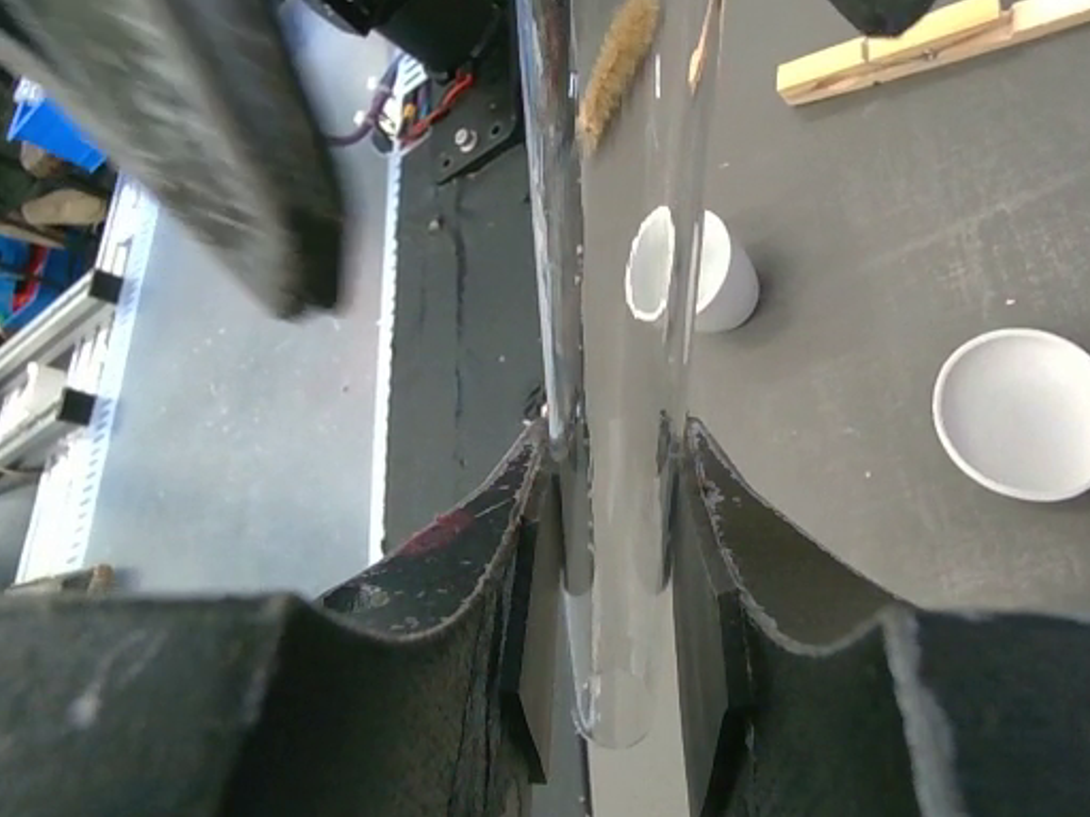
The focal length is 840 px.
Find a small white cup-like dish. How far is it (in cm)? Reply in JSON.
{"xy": [1029, 413], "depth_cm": 24.8}
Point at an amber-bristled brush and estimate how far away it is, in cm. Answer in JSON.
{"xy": [631, 30], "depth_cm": 7.5}
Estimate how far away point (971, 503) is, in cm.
25.7
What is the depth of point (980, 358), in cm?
25.2
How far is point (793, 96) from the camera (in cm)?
34.6
